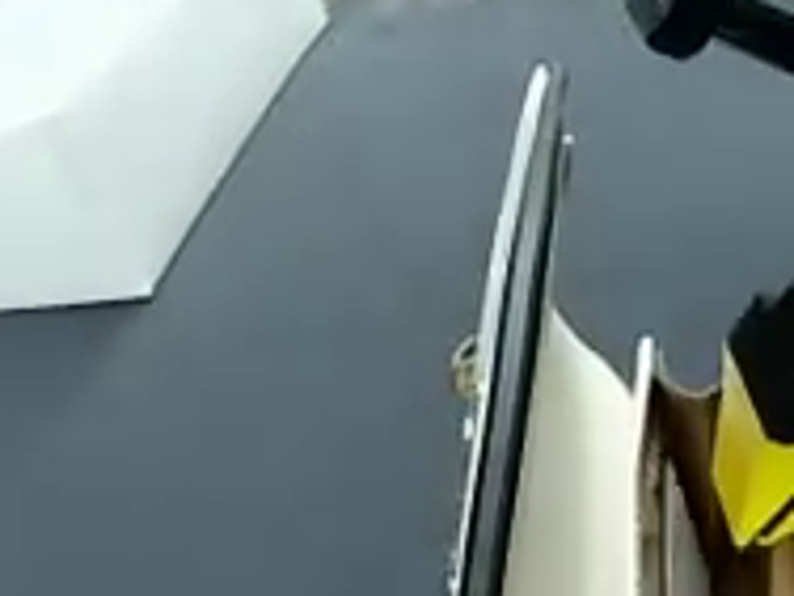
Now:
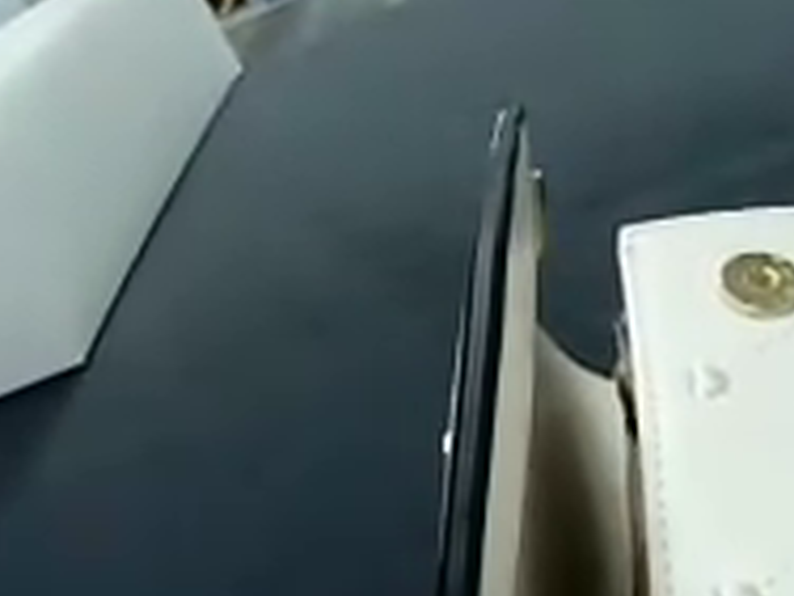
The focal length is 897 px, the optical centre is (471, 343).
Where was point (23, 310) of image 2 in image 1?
[98, 233]
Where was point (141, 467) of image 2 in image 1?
[189, 410]
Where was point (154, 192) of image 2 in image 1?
[229, 140]
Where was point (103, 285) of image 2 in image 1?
[173, 226]
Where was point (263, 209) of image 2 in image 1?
[324, 188]
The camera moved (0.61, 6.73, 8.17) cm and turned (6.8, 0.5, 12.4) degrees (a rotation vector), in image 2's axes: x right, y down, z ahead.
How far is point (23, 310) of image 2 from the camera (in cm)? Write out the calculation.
Same point in image 1: (98, 233)
Lens distortion: too large to triangulate
Depth: about 43.7 cm
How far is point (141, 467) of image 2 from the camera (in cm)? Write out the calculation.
Same point in image 1: (189, 410)
Lens distortion: too large to triangulate
Depth: about 36.8 cm
